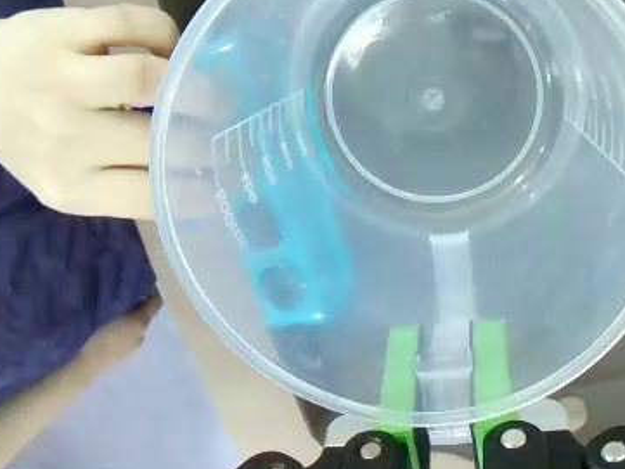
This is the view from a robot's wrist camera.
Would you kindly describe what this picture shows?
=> A gripper with green fingers holds a clear plastic measuring container in front of a translucent blue object, with a person's hand resting at the left.
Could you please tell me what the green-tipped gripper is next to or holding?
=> The clear plastic container's handle
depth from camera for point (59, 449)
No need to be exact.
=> approx. 82 in
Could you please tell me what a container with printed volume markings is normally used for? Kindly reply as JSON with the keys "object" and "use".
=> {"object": "measuring container", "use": "measuring and pouring liquids"}
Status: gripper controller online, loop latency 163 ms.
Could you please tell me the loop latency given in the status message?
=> 163 ms
